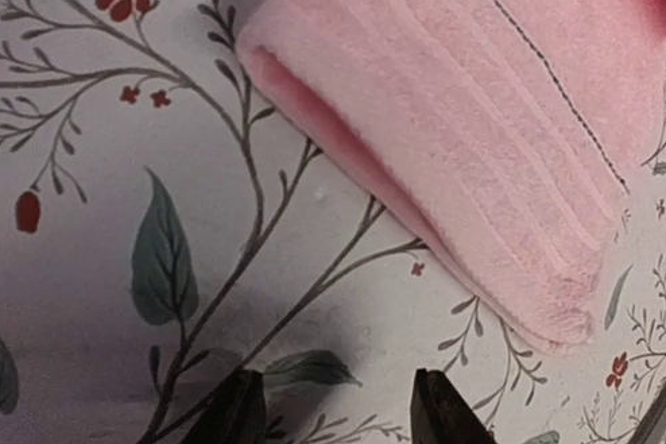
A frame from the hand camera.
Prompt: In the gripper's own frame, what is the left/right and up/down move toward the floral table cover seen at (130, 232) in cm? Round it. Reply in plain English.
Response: Shift it 4 centimetres left and 4 centimetres up.

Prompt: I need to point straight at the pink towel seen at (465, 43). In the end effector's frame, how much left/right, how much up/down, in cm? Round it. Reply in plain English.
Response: Go 4 centimetres right and 6 centimetres up.

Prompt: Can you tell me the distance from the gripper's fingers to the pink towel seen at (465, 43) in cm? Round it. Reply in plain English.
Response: Roughly 10 centimetres.

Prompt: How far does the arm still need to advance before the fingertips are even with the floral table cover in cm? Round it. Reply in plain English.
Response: Something like 1 centimetre.

